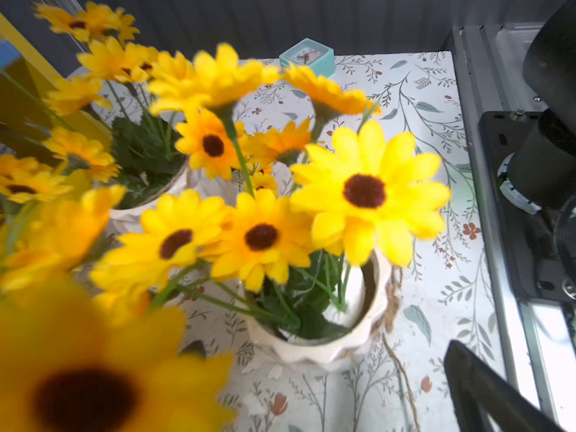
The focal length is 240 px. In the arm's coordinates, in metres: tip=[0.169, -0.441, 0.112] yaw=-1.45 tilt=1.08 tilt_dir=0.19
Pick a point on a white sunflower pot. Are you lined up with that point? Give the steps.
White sunflower pot: pixel (332, 355)
Where the gripper would land, going straight down: (329, 358)
Error right in the image ≈ 0.001 m
Error up in the image ≈ 0.002 m
Image right, in the arm's axes = (cos(yaw), sin(yaw)) = (cos(-1.45), sin(-1.45)) = (0.121, -0.993)
Image up, in the arm's axes = (-sin(yaw), cos(yaw)) = (0.993, 0.121)
Move = error right * image right + error up * image up = 0.001 * (0.121, -0.993) + 0.002 * (0.993, 0.121) = (0.002, -0.001) m
New position = tip + move = (0.169, -0.441) + (0.002, -0.001) = (0.171, -0.442) m
Length of the move = sqrt(0.002^2 + (-0.001)^2) = 0.002 m
Lined up (within 0.02 m)? 0.002 < 0.02, so yes
